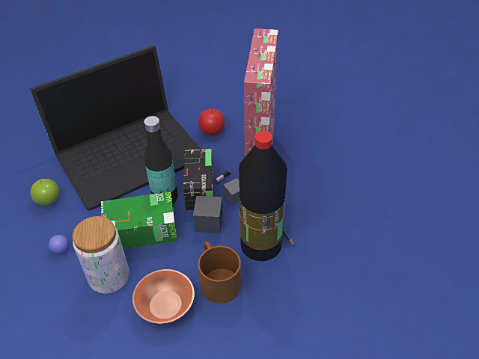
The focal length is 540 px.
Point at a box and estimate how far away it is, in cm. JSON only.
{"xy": [142, 219], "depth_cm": 111.6}
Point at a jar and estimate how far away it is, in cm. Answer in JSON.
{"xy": [101, 254], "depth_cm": 97.7}
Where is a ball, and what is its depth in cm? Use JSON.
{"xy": [58, 244], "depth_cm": 111.5}
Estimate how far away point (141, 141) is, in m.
1.358
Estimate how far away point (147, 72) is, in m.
1.342
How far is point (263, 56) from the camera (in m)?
1.093
